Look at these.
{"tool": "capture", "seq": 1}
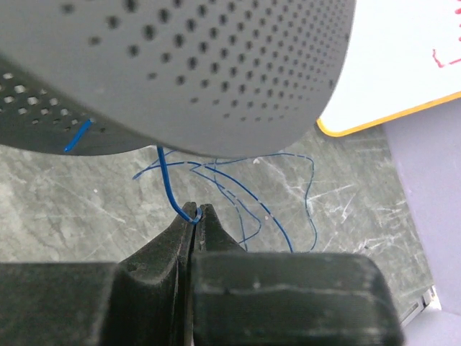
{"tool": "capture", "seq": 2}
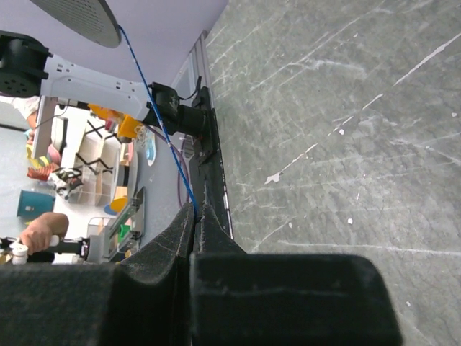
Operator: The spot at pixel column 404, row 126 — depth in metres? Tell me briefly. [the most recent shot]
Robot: Roughly 0.335 m.
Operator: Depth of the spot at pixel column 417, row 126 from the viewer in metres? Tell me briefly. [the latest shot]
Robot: About 0.325 m from the camera.
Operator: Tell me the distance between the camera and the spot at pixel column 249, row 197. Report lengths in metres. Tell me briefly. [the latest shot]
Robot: Maybe 0.537 m.
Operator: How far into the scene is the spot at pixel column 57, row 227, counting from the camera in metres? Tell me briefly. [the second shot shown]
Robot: 1.123 m from the camera.
